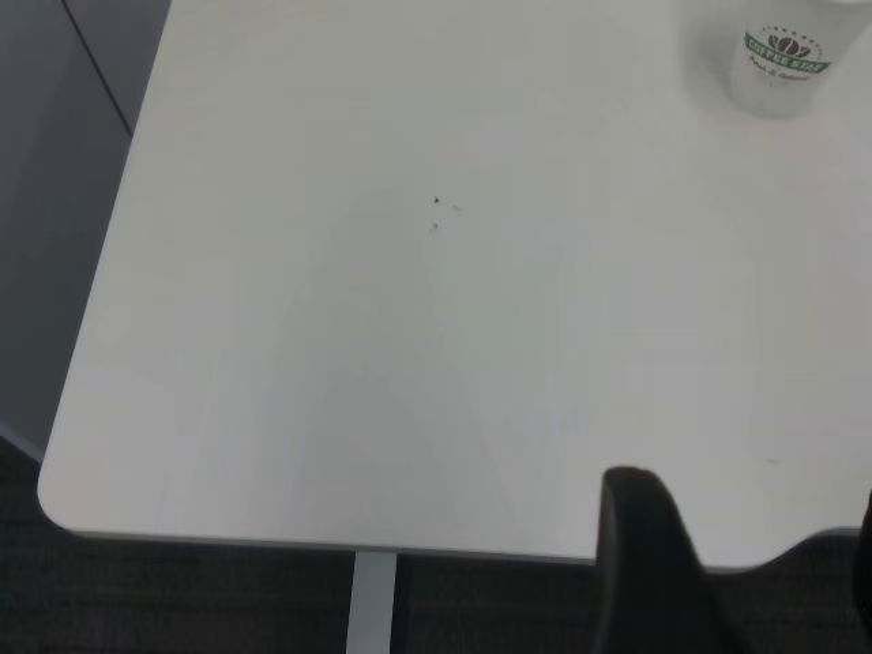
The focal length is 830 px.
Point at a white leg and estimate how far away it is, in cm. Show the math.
Pixel: (371, 613)
Opposite edges: (351, 602), (391, 605)
Apparent size = √((391 − 351)² + (605 − 602)²) = 40 px
Real size ≈ 5.7 cm
Depth = focal length × real size / apparent size = 830 × 5.7 / 40 = 118.3 cm
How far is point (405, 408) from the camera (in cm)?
50.3
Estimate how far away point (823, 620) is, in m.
1.167
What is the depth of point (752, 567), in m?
0.461
